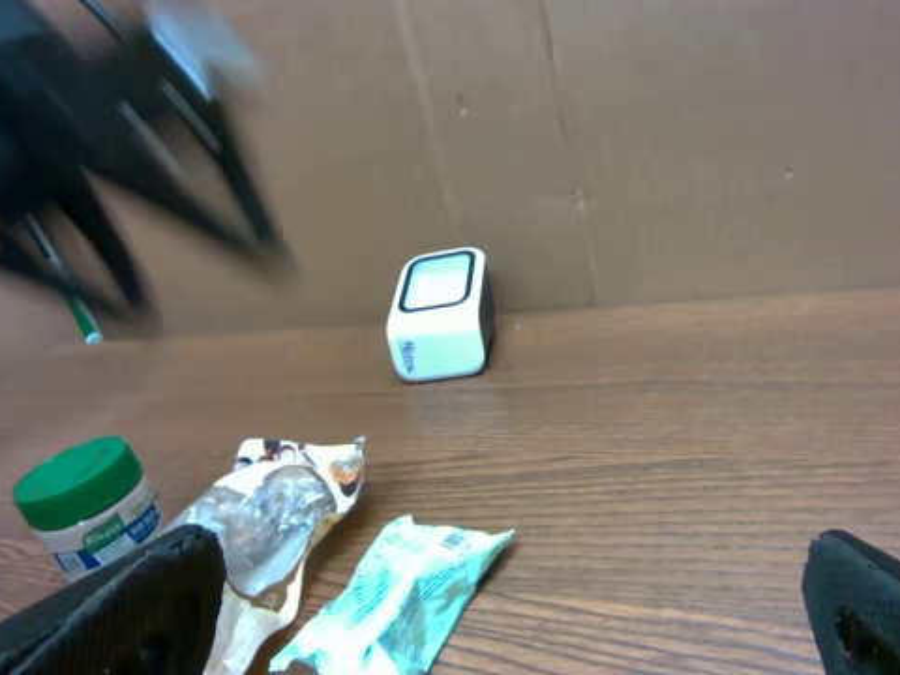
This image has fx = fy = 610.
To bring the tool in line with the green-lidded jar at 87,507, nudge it left.
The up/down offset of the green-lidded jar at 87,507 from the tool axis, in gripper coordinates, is 17.7 cm down.
